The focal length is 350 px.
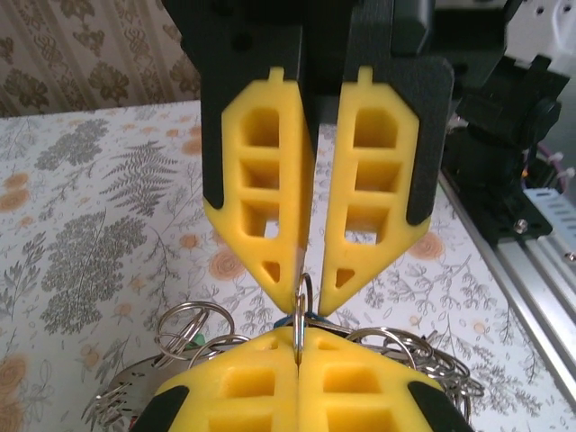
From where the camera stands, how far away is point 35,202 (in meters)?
0.433

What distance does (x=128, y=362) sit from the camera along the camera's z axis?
292mm

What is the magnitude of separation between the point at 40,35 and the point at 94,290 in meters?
0.458

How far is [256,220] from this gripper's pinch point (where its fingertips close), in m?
0.036

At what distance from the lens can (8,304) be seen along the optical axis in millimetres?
334

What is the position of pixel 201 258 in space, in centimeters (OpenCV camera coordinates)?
(-9.3, 4.4, 36.3)

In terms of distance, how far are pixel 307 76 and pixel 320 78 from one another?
16mm

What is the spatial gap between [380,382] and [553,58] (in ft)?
1.128

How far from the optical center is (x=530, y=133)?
32.6 centimetres

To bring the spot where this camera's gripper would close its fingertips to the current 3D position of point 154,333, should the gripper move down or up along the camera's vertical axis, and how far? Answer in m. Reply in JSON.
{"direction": "down", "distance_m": 0.069}

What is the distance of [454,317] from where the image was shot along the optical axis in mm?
308

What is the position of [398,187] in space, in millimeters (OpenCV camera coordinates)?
(26, -7, 86)

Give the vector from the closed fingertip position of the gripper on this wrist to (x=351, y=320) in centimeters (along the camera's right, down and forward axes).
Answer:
(5.2, 5.8, 21.6)

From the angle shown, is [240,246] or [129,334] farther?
[129,334]

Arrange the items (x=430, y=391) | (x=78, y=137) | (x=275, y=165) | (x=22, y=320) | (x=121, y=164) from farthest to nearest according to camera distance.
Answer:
(x=78, y=137)
(x=121, y=164)
(x=22, y=320)
(x=275, y=165)
(x=430, y=391)

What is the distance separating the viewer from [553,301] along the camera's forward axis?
31.3 centimetres

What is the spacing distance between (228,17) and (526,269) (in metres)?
0.363

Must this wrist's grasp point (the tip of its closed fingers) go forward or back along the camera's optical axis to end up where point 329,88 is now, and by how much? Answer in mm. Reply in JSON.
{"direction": "forward", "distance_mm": 28}

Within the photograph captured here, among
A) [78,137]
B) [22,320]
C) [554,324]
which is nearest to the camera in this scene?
[554,324]

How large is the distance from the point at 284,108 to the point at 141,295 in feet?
0.994

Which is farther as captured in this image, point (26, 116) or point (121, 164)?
point (26, 116)

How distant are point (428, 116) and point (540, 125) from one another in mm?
317

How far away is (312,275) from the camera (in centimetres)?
34.2

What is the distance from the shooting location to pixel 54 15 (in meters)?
0.529

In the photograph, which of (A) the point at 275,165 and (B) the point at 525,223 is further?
(B) the point at 525,223

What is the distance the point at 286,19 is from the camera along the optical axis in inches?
3.60

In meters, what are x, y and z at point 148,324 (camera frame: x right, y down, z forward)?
(-0.128, 0.097, 0.314)
